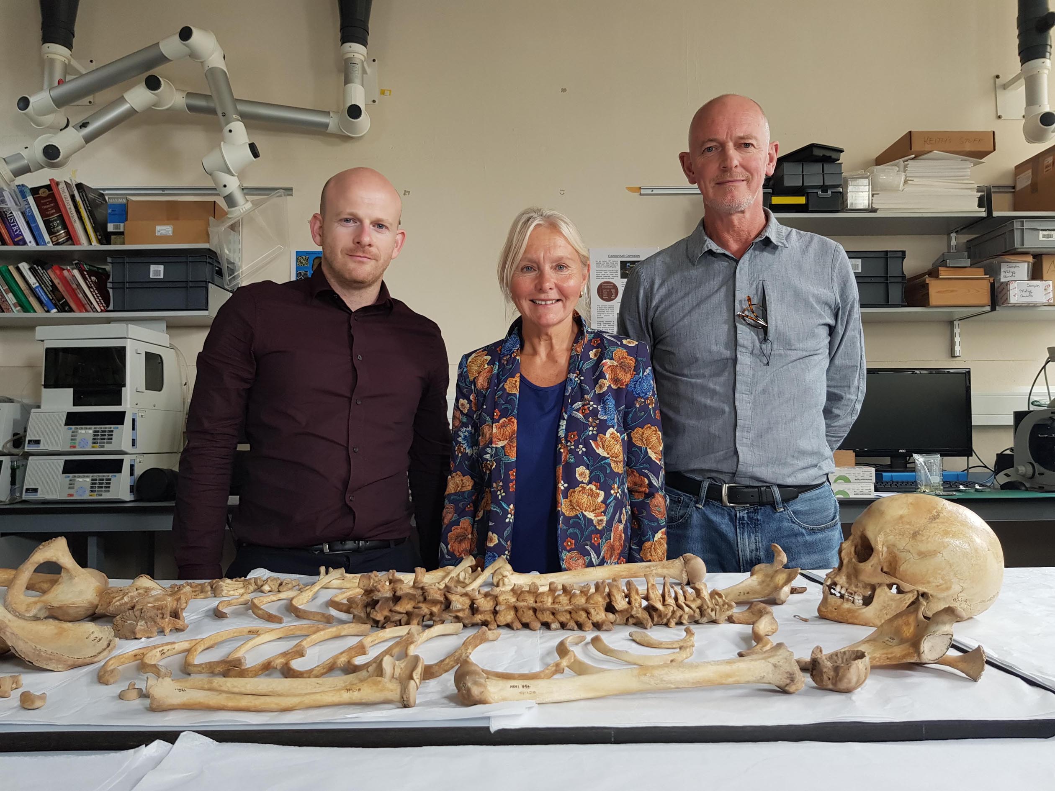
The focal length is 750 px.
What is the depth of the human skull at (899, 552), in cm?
109.6
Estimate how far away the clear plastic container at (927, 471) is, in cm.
355.1
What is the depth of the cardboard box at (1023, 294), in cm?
357.4
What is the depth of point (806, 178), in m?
3.609
